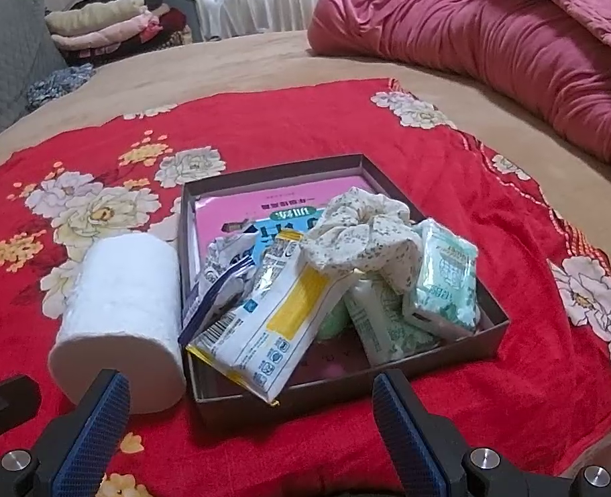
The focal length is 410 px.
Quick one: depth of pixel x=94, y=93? around 1152 millimeters
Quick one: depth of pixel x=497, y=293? around 333 millimeters
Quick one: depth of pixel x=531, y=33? around 639 millimeters
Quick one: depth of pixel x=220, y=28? around 2611 millimeters
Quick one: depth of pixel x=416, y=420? around 92 millimeters
